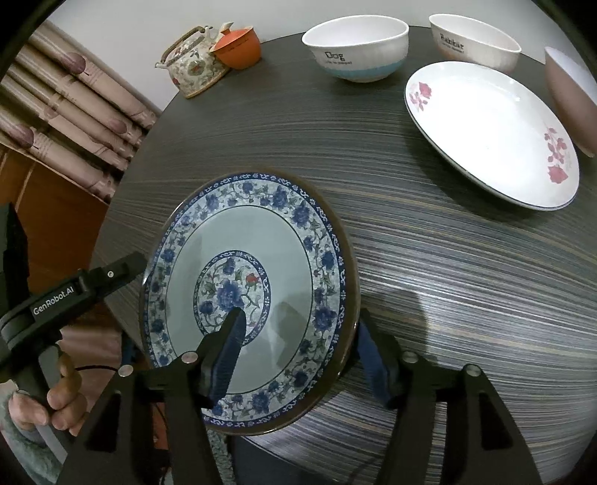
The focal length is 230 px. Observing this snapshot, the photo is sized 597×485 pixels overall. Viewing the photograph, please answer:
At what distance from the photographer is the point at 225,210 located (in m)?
0.181

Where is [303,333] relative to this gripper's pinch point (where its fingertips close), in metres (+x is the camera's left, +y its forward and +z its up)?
(-0.003, 0.003, -0.011)

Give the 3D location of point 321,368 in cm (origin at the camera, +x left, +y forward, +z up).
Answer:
(-1.3, 11.4, -6.2)

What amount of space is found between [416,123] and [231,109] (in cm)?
24.9

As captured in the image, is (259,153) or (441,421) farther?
(259,153)

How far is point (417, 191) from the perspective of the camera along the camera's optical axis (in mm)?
141

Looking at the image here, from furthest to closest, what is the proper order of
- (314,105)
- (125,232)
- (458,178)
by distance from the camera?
(125,232), (314,105), (458,178)

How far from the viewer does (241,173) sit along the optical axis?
173mm

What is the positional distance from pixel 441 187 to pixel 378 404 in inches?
5.91

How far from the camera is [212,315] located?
0.166 metres

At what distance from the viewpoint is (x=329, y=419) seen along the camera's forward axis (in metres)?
0.121

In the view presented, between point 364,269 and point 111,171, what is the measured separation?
93.7 centimetres

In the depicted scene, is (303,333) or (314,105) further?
(314,105)

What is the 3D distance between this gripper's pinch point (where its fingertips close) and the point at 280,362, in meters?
0.033

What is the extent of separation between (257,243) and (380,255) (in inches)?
3.37

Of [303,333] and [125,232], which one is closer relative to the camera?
[303,333]

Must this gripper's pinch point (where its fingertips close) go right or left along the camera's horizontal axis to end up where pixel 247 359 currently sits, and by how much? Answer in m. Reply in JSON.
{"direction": "left", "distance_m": 0.035}

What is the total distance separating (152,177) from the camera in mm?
295

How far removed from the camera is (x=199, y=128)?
28.1 centimetres

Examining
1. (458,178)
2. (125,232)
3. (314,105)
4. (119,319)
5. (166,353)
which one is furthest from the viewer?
(125,232)

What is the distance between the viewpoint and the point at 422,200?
5.43 inches

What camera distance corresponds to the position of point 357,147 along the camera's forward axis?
169mm

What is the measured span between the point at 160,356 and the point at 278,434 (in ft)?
0.383

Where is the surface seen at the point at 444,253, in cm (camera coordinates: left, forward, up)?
(-9.3, 12.3, 0.0)

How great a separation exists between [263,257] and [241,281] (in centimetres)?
2.5

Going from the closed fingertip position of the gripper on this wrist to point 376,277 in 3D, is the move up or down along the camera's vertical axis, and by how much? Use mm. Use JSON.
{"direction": "up", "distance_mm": 21}

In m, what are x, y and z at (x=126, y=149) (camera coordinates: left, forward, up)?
(0.647, 0.628, 0.393)
